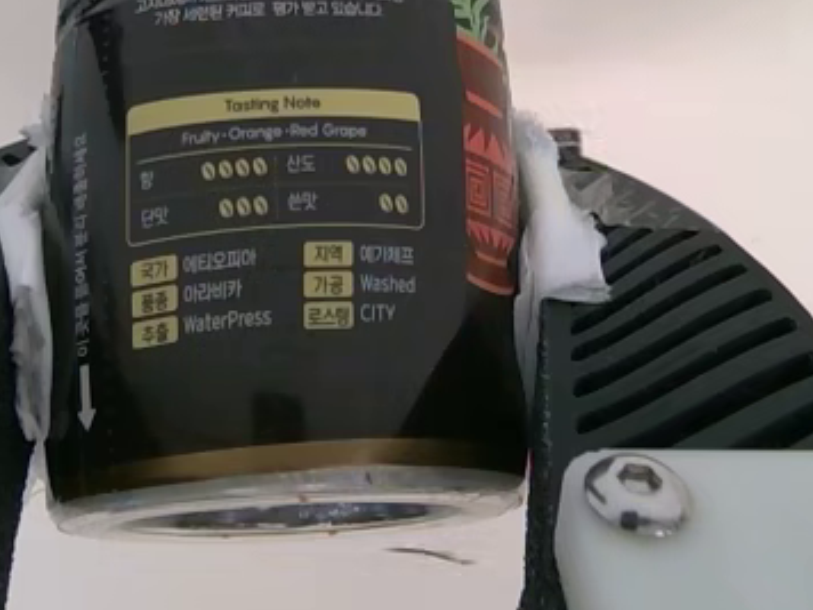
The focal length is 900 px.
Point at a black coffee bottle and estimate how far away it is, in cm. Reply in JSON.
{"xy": [282, 60], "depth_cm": 9.6}
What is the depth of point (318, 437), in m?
0.086
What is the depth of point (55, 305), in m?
0.097
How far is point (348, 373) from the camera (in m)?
0.088
